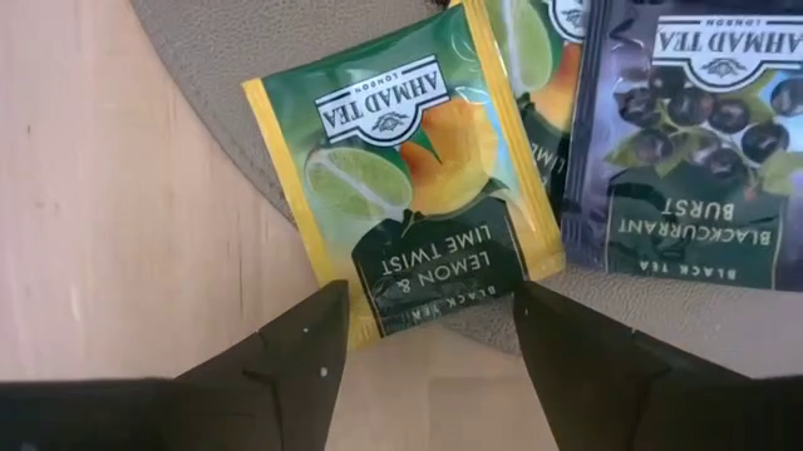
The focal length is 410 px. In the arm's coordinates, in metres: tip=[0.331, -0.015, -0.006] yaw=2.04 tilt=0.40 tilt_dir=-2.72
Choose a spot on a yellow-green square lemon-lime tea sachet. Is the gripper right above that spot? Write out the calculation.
Yellow-green square lemon-lime tea sachet: pixel (389, 119)
Spot straight below the gripper: (437, 297)
Offset right in the image ≈ -0.012 m
Offset up in the image ≈ 0.047 m
Image right, in the arm's axes = (cos(yaw), sin(yaw)) = (cos(2.04), sin(2.04)) = (-0.452, 0.892)
Image up, in the arm's axes = (-sin(yaw), cos(yaw)) = (-0.892, -0.452)
Move = offset right × image right + offset up × image up = -0.012 × (-0.452, 0.892) + 0.047 × (-0.892, -0.452) = (-0.037, -0.032) m
New position = tip + move = (0.331, -0.015) + (-0.037, -0.032) = (0.294, -0.047) m
Distance to move = √((-0.037)² + (-0.032)²) = 0.049 m
Lined up (within 0.02 m)? 0.049 ≥ 0.02, so no
